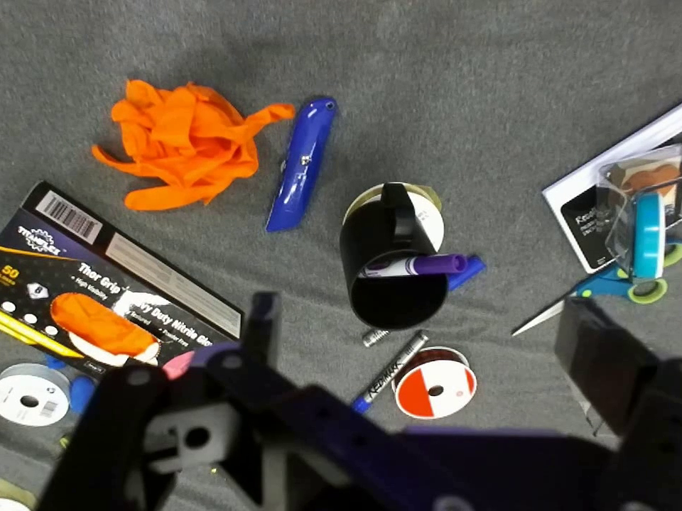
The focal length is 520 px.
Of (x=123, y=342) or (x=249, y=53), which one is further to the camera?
(x=123, y=342)

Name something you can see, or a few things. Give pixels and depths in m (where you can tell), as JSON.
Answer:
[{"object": "blue box cutter", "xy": [302, 167], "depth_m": 0.485}, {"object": "blue cap", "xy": [361, 404]}, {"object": "purple cap", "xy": [437, 265], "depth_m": 0.394}]

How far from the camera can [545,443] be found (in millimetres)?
95

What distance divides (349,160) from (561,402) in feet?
1.567

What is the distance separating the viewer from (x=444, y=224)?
0.553m

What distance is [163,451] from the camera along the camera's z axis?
107 millimetres

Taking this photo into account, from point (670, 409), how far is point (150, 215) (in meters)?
0.486

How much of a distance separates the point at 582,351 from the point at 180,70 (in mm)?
404

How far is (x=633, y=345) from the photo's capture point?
0.129 m

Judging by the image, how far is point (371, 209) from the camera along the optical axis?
470 millimetres

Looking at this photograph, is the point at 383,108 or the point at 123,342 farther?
the point at 123,342

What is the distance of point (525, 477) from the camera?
86 millimetres

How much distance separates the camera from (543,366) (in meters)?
0.687

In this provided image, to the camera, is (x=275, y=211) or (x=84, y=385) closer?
(x=275, y=211)

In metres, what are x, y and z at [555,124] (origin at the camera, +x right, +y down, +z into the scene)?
(0.205, -0.126, 0.507)

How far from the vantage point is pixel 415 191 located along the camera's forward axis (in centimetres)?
51.7

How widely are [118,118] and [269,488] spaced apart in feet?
1.380

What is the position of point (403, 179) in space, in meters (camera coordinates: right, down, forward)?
(0.062, -0.075, 0.520)
